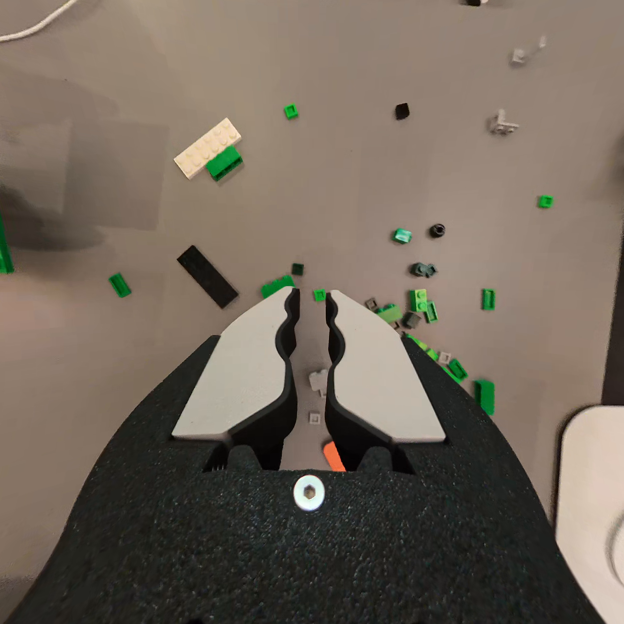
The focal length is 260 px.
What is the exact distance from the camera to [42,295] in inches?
7.54

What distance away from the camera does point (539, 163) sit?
0.635 ft

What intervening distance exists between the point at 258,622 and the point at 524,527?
48mm

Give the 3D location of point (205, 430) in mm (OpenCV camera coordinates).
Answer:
(-26, 29, 64)

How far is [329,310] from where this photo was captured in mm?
117

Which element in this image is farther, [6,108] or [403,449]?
[6,108]

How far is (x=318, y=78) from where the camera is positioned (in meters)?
0.187

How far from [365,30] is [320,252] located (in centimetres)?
15.9

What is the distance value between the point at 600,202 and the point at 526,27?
138 mm

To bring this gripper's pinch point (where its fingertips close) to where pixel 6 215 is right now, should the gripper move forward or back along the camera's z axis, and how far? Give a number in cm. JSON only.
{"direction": "forward", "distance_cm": 4.4}

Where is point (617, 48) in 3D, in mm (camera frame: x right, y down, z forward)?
(222, -192, 190)

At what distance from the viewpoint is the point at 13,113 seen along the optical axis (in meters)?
0.183

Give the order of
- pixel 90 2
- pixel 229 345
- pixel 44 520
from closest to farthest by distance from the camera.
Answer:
pixel 229 345, pixel 90 2, pixel 44 520

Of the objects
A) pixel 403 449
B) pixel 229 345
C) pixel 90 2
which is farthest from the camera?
pixel 90 2

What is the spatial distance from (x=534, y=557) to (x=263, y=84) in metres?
0.258

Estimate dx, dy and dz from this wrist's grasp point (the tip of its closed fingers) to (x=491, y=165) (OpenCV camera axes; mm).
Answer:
(132, -98, 50)

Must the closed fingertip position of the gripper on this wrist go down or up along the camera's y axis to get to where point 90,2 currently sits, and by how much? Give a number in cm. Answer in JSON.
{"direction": "up", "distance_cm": 20.4}

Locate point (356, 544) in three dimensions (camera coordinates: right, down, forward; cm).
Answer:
(0.7, 3.8, 4.3)

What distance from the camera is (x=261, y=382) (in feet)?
0.250

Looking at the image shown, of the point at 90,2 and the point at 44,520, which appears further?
the point at 44,520

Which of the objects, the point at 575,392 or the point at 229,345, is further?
the point at 575,392

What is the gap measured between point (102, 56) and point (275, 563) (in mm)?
295

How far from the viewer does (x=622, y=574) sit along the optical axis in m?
0.205

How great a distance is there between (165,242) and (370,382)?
0.184 metres

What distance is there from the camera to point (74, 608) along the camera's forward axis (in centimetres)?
3.7

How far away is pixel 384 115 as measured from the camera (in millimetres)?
189

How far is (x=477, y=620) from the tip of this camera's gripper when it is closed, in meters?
0.121
